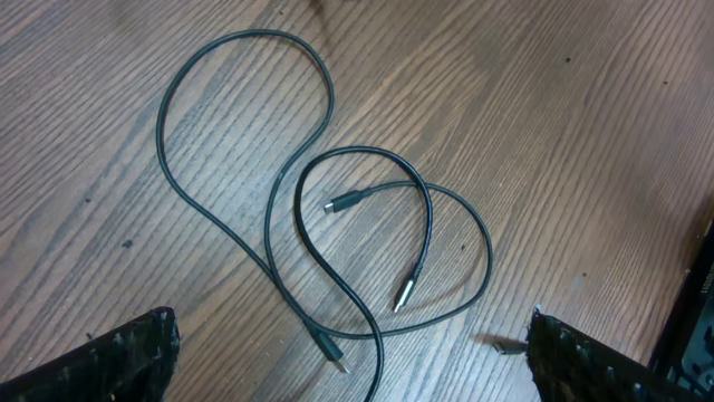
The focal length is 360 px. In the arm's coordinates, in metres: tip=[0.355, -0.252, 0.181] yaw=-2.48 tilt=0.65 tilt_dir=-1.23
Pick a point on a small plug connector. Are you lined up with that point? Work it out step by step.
Small plug connector: at (348, 200)
Going straight down, the gripper lands at: (296, 282)
Offset right in the image ≈ 0.038 m
Offset up in the image ≈ 0.065 m
Image right, in the arm's axes = (cos(yaw), sin(yaw)) = (cos(-2.48), sin(-2.48)) = (-0.789, -0.614)
Image up, in the arm's axes = (-sin(yaw), cos(yaw)) = (0.614, -0.789)
Move = offset right * image right + offset up * image up = 0.038 * (-0.789, -0.614) + 0.065 * (0.614, -0.789) = (0.010, -0.075) m
New position = tip + move = (0.355, -0.252) + (0.010, -0.075) = (0.365, -0.327) m
Distance to move = sqrt(0.010^2 + (-0.075)^2) = 0.076 m
Lined up (within 0.02 m)? 0.076 >= 0.02, so no
